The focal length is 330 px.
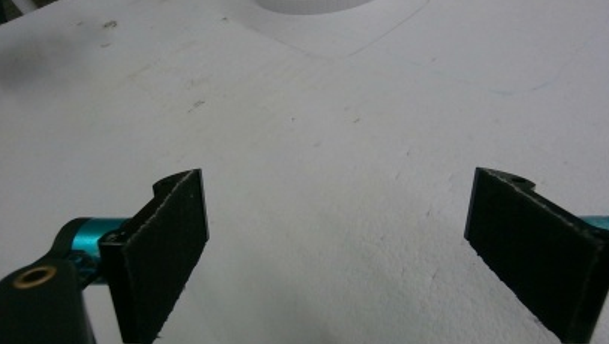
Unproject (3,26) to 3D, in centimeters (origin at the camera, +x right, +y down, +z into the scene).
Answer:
(-42.2, -20.5, 45.2)

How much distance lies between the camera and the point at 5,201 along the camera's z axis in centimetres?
22.0

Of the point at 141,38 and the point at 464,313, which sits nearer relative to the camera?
the point at 464,313

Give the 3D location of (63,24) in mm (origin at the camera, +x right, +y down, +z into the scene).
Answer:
(-315, -193, 419)

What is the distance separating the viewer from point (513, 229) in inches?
3.22

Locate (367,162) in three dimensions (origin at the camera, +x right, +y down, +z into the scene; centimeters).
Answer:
(3.7, -0.6, 19.4)

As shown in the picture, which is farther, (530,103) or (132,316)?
(530,103)

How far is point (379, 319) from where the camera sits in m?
0.138

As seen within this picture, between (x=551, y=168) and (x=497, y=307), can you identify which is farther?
(x=551, y=168)

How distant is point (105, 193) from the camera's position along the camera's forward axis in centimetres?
20.6

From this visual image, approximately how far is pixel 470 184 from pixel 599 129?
0.281ft

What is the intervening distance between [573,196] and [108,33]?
457 mm

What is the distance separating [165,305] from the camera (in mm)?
75

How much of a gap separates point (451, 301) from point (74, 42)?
45.8 centimetres

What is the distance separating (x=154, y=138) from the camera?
0.767 feet

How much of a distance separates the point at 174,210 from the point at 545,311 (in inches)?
3.54

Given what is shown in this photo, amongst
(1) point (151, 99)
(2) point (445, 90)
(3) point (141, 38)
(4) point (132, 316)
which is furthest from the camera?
(3) point (141, 38)

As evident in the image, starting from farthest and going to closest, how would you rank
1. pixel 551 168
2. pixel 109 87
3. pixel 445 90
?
pixel 109 87 > pixel 445 90 > pixel 551 168

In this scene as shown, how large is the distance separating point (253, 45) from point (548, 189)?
25.2 cm

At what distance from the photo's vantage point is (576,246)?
2.55 inches

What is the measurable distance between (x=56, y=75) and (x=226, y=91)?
0.209 metres

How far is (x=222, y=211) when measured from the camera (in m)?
0.181

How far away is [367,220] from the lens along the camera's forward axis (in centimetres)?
16.9
